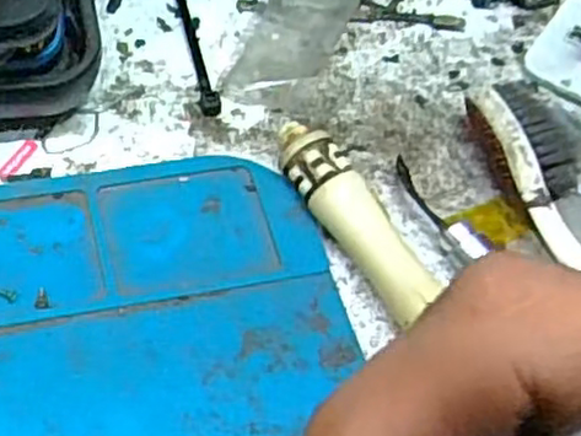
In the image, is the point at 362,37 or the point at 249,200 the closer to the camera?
the point at 249,200

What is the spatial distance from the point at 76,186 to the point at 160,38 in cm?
5.2

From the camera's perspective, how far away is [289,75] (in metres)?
0.204

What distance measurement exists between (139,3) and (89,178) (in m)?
0.060

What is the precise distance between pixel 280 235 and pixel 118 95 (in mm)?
54

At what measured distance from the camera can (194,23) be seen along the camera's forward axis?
20.5 centimetres

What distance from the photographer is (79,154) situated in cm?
17.9

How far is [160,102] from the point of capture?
0.192 metres

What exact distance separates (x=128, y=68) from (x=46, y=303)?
69 mm

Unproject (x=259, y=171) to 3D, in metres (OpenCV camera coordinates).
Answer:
(-0.008, -0.011, 0.184)

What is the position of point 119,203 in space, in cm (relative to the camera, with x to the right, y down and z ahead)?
(-3.7, -0.3, 17.1)

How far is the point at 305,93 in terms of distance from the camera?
0.201 meters

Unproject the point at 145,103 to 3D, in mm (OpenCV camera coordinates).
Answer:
(-35, -28, 191)

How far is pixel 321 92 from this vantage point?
0.202 m

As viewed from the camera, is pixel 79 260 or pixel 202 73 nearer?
pixel 79 260

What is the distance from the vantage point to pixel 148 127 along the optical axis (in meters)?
0.187

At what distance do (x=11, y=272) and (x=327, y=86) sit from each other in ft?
0.300

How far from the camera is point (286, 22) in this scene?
21.3 centimetres

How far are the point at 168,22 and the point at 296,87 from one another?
0.038 m

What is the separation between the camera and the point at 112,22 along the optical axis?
0.663 feet
